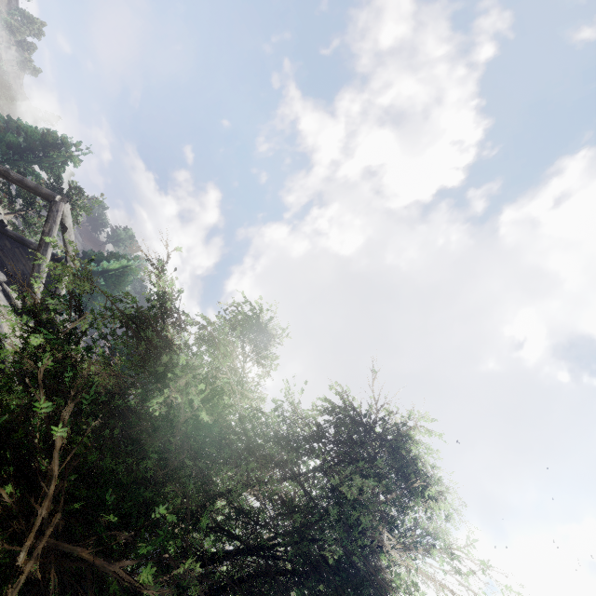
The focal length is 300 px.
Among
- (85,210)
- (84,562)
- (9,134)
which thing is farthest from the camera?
(9,134)

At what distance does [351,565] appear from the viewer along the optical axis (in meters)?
2.66

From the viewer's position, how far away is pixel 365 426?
3.64 metres

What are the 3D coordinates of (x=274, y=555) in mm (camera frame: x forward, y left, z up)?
(3084, 246, -2665)

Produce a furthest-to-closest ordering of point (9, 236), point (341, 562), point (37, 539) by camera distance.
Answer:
1. point (9, 236)
2. point (341, 562)
3. point (37, 539)

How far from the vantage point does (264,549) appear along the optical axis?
3.10 m

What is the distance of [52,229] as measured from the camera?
11.5m

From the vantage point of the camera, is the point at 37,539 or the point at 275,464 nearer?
the point at 37,539

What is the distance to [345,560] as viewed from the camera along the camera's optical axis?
8.55 ft

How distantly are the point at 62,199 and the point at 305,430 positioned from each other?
14.1 m

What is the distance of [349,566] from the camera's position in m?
2.65

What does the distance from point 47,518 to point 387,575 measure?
264 cm

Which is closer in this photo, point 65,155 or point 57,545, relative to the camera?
point 57,545

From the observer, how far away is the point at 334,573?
2670 mm

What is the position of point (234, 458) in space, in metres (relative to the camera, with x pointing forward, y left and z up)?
(3.35, 0.72, -1.81)

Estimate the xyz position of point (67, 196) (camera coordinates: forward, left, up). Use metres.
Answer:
(20.69, 16.00, 7.08)

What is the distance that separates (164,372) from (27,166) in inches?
1276

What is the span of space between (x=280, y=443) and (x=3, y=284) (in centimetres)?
1232

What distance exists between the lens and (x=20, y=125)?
2369cm

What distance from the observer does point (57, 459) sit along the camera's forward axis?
3.67ft

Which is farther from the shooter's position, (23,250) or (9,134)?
(9,134)

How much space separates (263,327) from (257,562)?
126 inches

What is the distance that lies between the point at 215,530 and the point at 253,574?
691mm
